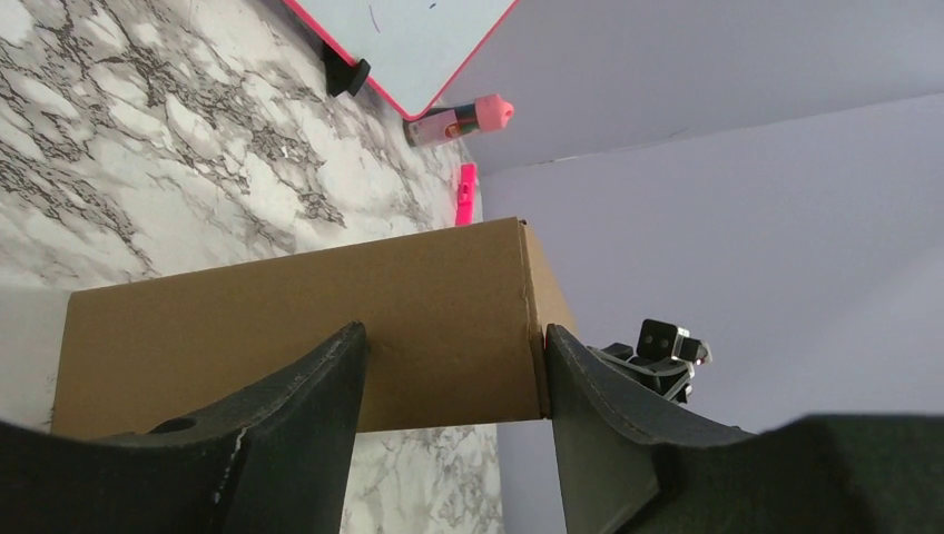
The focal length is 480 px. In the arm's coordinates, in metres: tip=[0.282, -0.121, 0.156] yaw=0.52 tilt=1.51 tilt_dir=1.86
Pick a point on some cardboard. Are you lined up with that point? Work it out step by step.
Cardboard: pixel (175, 338)
Where the gripper would land if it went straight down: (452, 333)
Error right in the image: about -0.005 m
Error up in the image: about 0.005 m
Image right, in the arm's axes = (cos(yaw), sin(yaw)) = (cos(0.52), sin(0.52)) = (0.868, 0.497)
Image up, in the arm's axes = (-sin(yaw), cos(yaw)) = (-0.497, 0.868)
Move = error right * image right + error up * image up = -0.005 * (0.868, 0.497) + 0.005 * (-0.497, 0.868) = (-0.007, 0.002) m
Goal = tip + move = (0.282, -0.121) + (-0.007, 0.002) = (0.275, -0.119) m
Length of the move = sqrt((-0.007)^2 + 0.002^2) = 0.007 m
Lined up (within 0.02 m)? 0.007 < 0.02, so yes
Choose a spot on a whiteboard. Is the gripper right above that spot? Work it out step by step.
Whiteboard: pixel (418, 38)
Where the gripper would land if it went straight down: (452, 333)
Error right in the image: about 0.145 m (as if seen from straight overhead; perspective puts the point's pixel left of the landing spot)
Error up in the image: about 0.344 m
Image right, in the arm's axes = (cos(yaw), sin(yaw)) = (cos(0.52), sin(0.52)) = (0.868, 0.497)
Image up, in the arm's axes = (-sin(yaw), cos(yaw)) = (-0.497, 0.868)
Move = error right * image right + error up * image up = 0.145 * (0.868, 0.497) + 0.344 * (-0.497, 0.868) = (-0.045, 0.371) m
Goal = tip + move = (0.282, -0.121) + (-0.045, 0.371) = (0.237, 0.250) m
Length of the move = sqrt((-0.045)^2 + 0.371^2) = 0.374 m
Lined up (within 0.02 m)? 0.374 >= 0.02, so no
